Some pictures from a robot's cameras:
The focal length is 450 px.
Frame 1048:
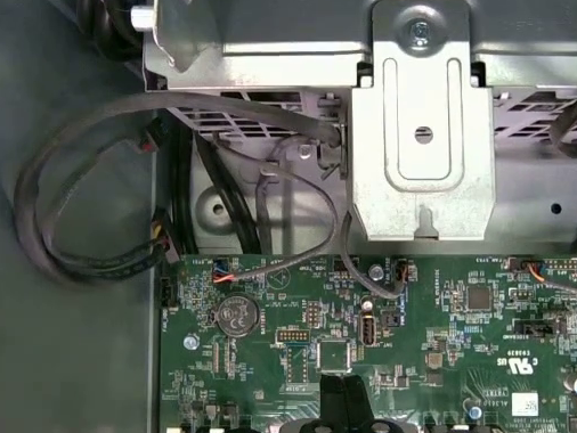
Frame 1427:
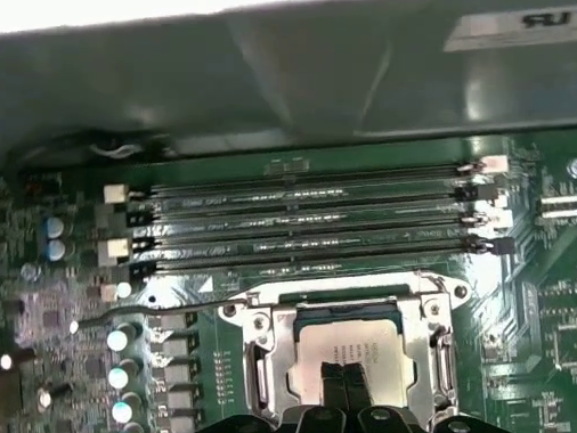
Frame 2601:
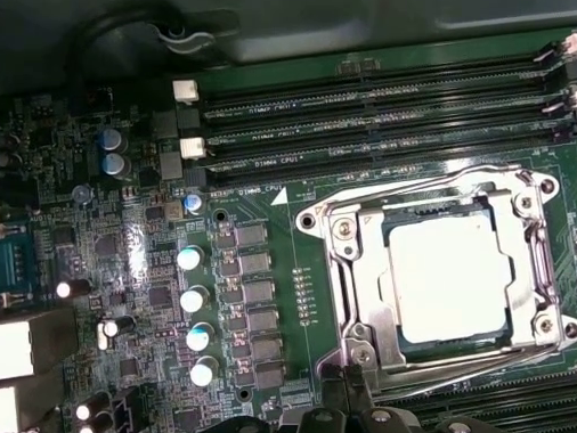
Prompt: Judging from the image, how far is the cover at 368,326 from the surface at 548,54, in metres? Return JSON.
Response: {"answer_m": 0.122}

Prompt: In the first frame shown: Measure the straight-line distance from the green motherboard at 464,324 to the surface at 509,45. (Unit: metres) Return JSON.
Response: {"answer_m": 0.138}

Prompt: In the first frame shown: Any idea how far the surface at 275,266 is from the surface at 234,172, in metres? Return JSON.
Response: {"answer_m": 0.060}

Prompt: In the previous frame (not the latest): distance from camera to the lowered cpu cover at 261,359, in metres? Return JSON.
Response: {"answer_m": 0.181}

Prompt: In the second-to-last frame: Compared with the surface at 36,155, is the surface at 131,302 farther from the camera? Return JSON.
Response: {"answer": true}

